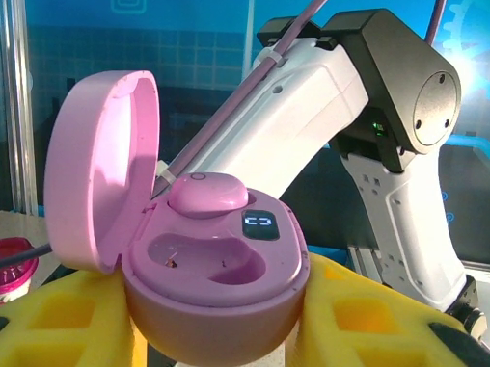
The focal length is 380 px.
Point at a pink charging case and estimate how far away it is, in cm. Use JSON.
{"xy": [211, 254], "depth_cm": 8.0}
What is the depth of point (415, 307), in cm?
6.5
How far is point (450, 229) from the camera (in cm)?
70.4
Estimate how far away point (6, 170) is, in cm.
84.0
